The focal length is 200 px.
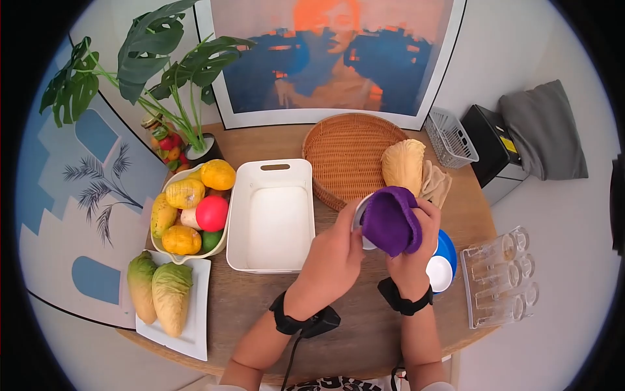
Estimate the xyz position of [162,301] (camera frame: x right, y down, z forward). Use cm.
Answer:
(-31.3, 19.1, 26.9)

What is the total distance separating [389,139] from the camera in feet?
1.930

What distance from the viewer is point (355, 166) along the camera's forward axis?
1.766 feet

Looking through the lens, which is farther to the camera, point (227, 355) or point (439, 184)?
point (439, 184)

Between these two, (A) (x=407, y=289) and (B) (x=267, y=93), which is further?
(B) (x=267, y=93)

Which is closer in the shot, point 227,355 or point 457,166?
point 227,355

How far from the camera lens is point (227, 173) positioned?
1.198 ft

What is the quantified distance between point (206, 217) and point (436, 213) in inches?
15.68

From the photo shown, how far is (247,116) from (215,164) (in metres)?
0.336

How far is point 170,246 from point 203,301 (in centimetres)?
13.7

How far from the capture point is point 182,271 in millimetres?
338

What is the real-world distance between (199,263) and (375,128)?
63.9cm

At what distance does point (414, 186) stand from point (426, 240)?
0.256 meters

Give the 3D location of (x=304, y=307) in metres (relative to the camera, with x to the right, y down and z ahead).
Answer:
(-0.020, 0.132, 0.232)

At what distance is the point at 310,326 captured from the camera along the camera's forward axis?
0.838 feet

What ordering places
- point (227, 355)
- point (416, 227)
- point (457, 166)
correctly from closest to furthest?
point (416, 227)
point (227, 355)
point (457, 166)

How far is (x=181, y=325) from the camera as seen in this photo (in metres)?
0.290

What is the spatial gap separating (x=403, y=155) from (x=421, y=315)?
1.173ft

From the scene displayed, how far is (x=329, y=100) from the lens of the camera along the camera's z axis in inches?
21.53

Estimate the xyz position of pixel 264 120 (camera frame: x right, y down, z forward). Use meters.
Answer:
(-0.189, -0.285, 0.614)

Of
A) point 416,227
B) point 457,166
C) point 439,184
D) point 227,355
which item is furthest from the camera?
point 457,166

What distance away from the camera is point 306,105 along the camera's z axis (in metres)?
0.556

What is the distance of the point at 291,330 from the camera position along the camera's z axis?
0.236 m
